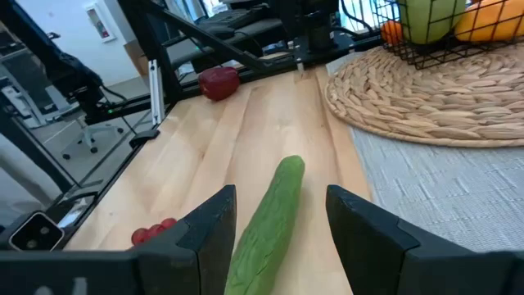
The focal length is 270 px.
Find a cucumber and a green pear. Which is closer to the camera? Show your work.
Cucumber: at (260, 250), depth ≈ 19.6 cm
Green pear: at (419, 20), depth ≈ 34.6 cm
Comparison: 19.6 < 34.6
Answer: cucumber
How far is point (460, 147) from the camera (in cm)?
25.6
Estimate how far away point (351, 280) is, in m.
0.085
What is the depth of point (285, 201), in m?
0.231
